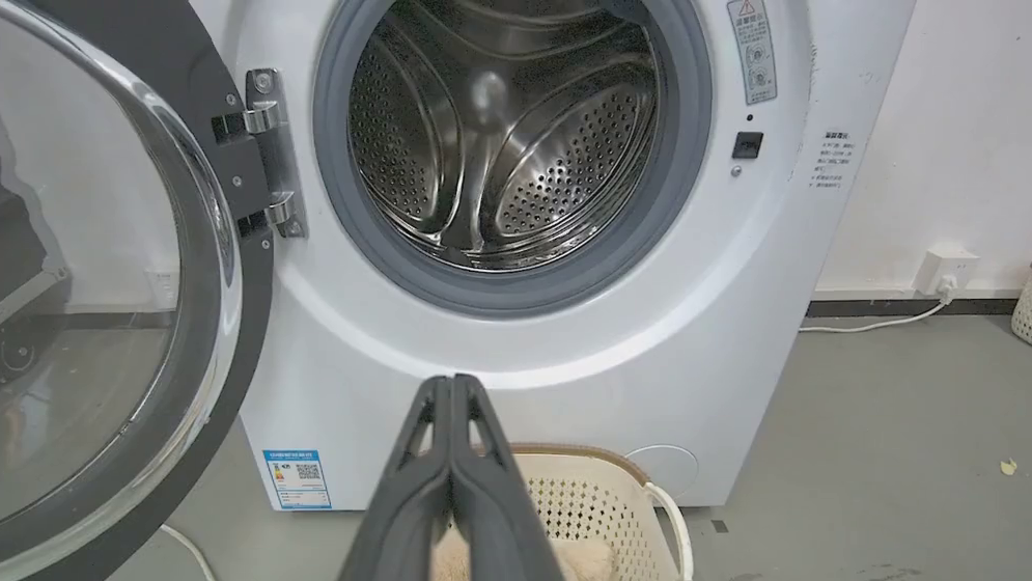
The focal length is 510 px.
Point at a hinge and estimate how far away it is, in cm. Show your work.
Position in the image: (263, 115)
Endpoints: (257, 70), (289, 238)
Apparent span = sqrt((289 - 257)^2 + (238 - 70)^2) = 171 px
Actual span: about 14.1 cm
Distance from the camera = focal length * actual span / apparent span = 510 * 14.1 / 171 = 42.1 cm
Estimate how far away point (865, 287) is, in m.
1.087
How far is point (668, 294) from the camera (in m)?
0.511
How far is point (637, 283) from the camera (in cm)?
50.8
